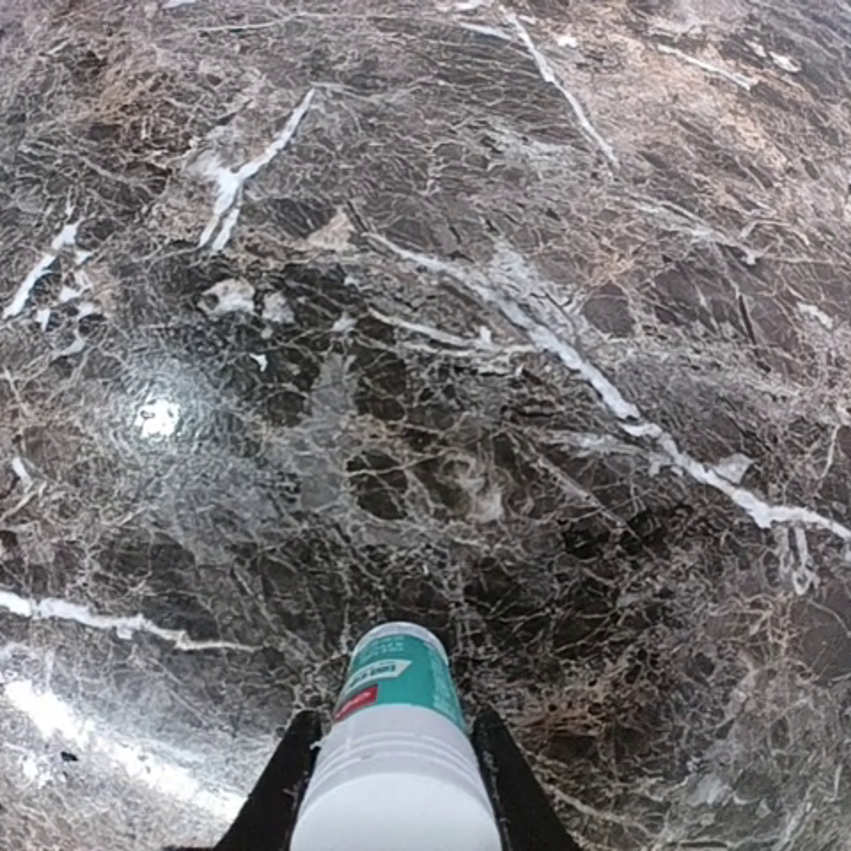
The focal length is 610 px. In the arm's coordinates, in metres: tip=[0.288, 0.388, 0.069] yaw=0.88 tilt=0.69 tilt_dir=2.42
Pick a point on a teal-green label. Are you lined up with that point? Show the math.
Teal-green label: at (398, 694)
Spot straight below the gripper: (395, 735)
Error right in the image ≈ 0.001 m
Error up in the image ≈ 0.008 m
Image right, in the arm's axes = (cos(yaw), sin(yaw)) = (cos(0.88), sin(0.88)) = (0.637, 0.771)
Image up, in the arm's axes = (-sin(yaw), cos(yaw)) = (-0.771, 0.637)
Move = error right · image right + error up · image up = 0.001 · (0.637, 0.771) + 0.008 · (-0.771, 0.637) = (-0.006, 0.006) m
Target = tip + move = (0.288, 0.388) + (-0.006, 0.006) = (0.282, 0.394) m
Distance to move = √((-0.006)² + 0.006²) = 0.008 m
Lined up (within 0.02 m)? 0.008 < 0.02, so yes
